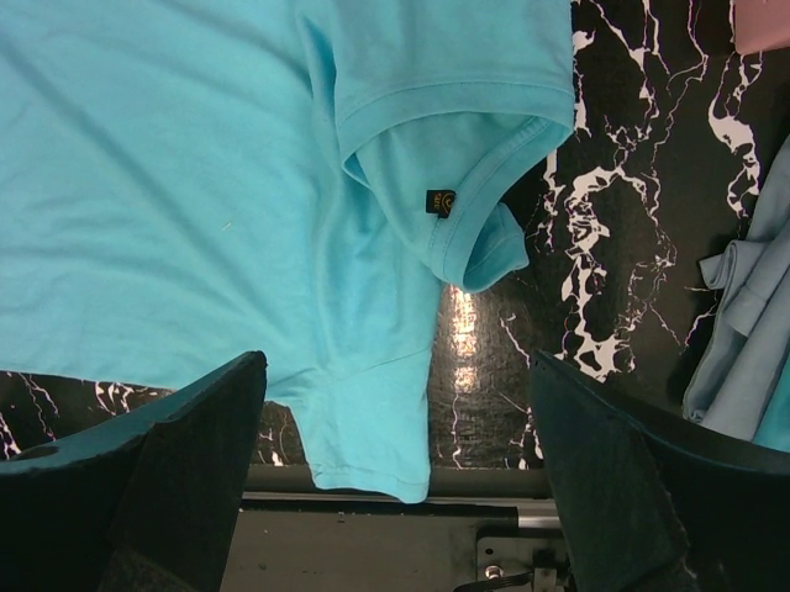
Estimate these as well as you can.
What's the lateral misalignment of the cloth @ x=733, y=382 relative to the jaws?
[1] 206 mm right
[2] 206 mm left
Answer:
1
Tell me how far the end effector's fingertips are from the t-shirt @ x=224, y=167.
[1] 121 mm
[2] 221 mm
Answer:
2
How far forward, along the gripper's axis, is the cloth @ x=733, y=382 from the tips of the jaws?
[1] 68 mm
[2] 114 mm
Answer:
1
